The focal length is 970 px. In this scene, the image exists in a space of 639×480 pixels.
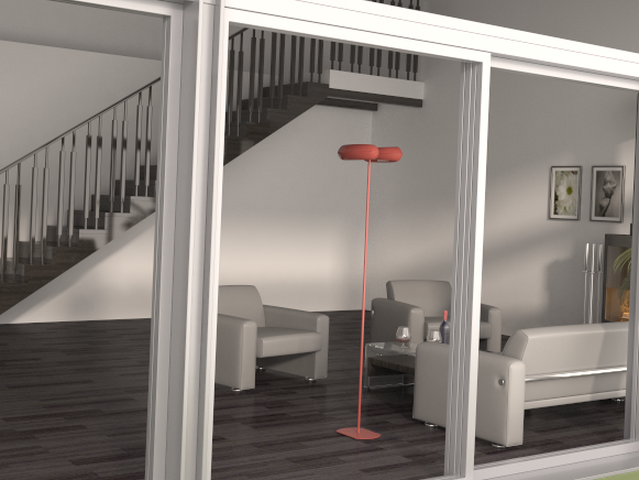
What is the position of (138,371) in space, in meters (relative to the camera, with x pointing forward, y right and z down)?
(7.90, -1.47, 1.06)

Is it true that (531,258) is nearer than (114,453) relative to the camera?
No

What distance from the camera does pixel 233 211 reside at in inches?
471

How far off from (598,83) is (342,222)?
24.8ft

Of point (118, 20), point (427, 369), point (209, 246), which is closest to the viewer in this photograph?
point (209, 246)

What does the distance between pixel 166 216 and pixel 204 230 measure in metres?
0.16

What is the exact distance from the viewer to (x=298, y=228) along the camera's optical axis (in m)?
12.6

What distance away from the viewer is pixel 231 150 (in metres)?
10.7

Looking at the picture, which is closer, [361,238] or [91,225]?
[91,225]

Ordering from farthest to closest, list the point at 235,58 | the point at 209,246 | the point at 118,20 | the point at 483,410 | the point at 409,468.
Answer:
1. the point at 235,58
2. the point at 118,20
3. the point at 483,410
4. the point at 409,468
5. the point at 209,246

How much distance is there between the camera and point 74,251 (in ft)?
31.8

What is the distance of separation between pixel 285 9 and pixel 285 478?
2404mm

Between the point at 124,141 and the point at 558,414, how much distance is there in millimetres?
5238

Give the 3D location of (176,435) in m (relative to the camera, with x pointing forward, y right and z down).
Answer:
(3.95, -0.58, 0.79)

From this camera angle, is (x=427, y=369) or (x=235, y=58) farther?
(x=235, y=58)

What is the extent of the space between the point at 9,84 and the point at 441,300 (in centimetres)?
504

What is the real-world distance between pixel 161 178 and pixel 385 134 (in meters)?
9.18

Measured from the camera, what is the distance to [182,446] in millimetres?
3919

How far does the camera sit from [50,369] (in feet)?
25.6

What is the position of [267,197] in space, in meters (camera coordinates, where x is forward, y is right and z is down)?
(12.24, -0.65, -0.53)

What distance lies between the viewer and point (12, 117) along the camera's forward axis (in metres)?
10.2

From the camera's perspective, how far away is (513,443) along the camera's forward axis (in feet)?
19.3

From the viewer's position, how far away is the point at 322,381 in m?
7.85
